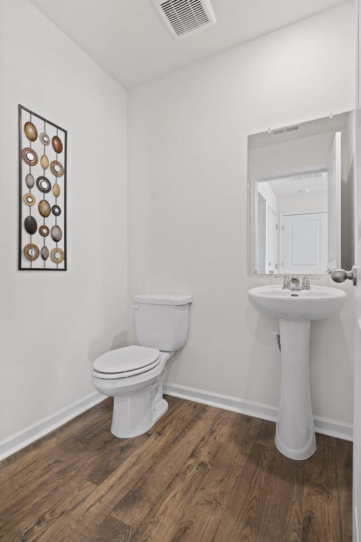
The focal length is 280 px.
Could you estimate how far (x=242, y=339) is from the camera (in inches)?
76.4

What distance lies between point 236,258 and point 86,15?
5.83 ft

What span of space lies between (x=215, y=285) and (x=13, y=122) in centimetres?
156

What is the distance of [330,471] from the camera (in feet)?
4.56

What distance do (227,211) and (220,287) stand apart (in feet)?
1.76

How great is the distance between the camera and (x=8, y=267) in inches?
60.5

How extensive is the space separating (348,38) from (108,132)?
5.47 ft

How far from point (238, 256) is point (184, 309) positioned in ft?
1.77

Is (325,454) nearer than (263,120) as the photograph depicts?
Yes

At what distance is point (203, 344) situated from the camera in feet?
6.83

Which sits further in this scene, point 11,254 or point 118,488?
point 11,254

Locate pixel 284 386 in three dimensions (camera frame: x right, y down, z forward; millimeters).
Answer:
(570, 634, 1561)

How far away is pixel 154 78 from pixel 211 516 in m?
2.80

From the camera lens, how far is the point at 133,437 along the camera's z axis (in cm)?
167

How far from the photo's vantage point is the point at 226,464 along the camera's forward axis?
1.45m

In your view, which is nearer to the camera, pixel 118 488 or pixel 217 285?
pixel 118 488

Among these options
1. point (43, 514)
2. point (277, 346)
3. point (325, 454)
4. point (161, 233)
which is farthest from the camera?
point (161, 233)

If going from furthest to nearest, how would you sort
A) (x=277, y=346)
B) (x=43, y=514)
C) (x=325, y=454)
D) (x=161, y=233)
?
(x=161, y=233), (x=277, y=346), (x=325, y=454), (x=43, y=514)

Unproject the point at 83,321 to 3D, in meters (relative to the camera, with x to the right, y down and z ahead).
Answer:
(-0.69, 0.36, 2.02)

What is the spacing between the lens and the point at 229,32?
1.84 metres

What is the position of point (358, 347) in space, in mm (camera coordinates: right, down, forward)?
(478, 204, 761)

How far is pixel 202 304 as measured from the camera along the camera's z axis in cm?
208

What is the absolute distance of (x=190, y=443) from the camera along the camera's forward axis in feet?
5.31
